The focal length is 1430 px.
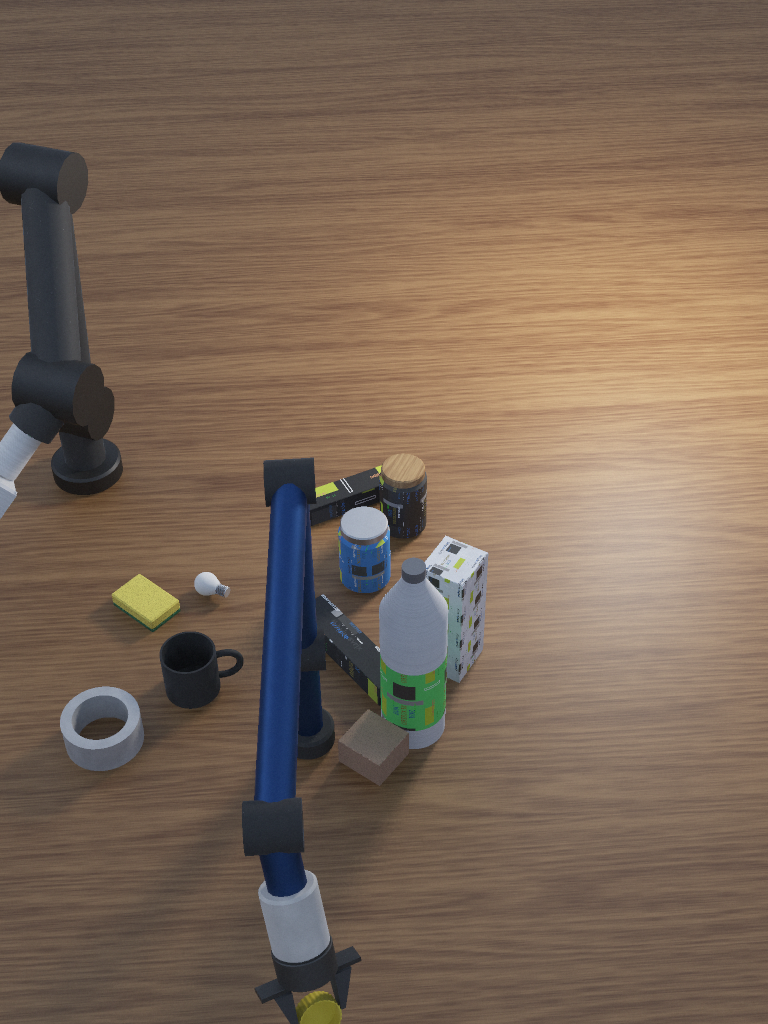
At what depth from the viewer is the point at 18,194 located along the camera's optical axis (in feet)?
6.545

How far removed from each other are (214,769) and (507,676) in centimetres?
43.4

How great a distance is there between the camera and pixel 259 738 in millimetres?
1485

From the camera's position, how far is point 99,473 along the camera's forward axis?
2.303m

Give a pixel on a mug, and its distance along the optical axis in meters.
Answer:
[194, 669], 2.042 meters

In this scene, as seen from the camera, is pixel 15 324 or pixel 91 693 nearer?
pixel 91 693

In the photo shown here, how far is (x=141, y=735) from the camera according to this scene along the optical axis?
194.3cm

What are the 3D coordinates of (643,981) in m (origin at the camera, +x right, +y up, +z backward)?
(0.307, -0.556, -1.691)

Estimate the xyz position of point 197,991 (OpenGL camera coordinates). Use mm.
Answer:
(-221, -567, -1688)

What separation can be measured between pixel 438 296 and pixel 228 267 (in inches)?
16.56

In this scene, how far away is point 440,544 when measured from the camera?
76.47 inches

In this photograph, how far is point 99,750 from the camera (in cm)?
188.9

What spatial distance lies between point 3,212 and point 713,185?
147.7cm

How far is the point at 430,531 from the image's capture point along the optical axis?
2247 millimetres

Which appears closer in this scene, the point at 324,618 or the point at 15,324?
the point at 324,618

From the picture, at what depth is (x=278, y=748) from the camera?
4.813 feet

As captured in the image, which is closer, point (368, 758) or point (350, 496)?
point (368, 758)

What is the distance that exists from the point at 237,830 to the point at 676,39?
2437mm
